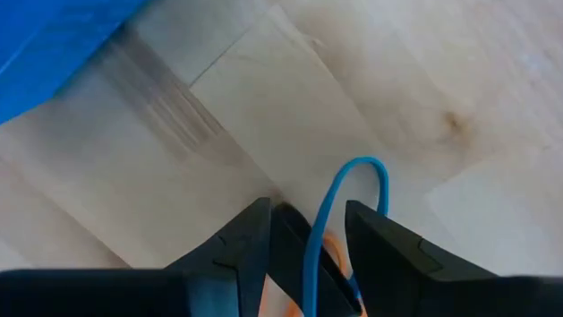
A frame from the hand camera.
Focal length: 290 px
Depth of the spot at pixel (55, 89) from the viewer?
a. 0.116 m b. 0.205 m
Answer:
a.
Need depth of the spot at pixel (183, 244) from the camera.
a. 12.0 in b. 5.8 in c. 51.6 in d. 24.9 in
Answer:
b.
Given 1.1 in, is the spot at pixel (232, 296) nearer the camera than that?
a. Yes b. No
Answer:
b.
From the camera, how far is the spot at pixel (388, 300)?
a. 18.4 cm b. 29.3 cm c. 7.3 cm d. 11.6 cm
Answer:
c.
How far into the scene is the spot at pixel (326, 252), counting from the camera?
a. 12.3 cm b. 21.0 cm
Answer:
a.
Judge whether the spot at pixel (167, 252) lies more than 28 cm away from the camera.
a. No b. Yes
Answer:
a.
